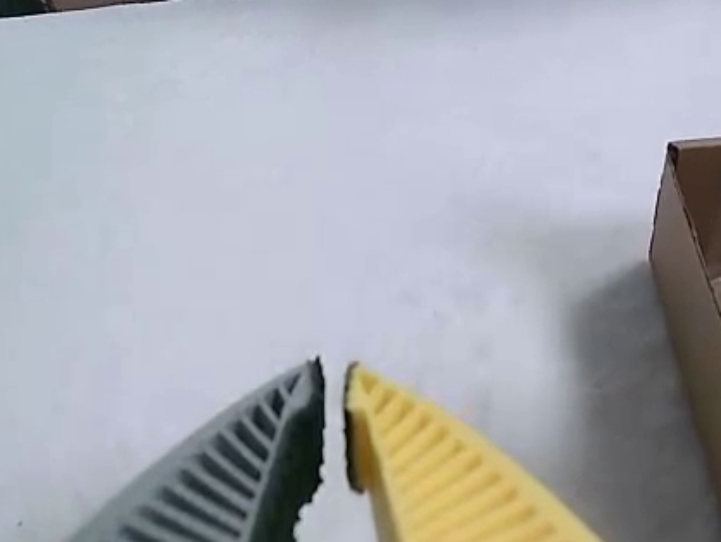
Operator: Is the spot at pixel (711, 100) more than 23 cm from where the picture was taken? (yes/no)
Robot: Yes
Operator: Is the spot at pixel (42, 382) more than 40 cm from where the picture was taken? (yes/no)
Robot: No
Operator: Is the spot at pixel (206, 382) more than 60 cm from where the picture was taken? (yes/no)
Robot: No
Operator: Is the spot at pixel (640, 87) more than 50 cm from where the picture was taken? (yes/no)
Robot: No
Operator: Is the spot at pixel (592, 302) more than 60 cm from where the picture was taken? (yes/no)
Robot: No
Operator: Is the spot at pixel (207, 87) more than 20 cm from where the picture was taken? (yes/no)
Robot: Yes
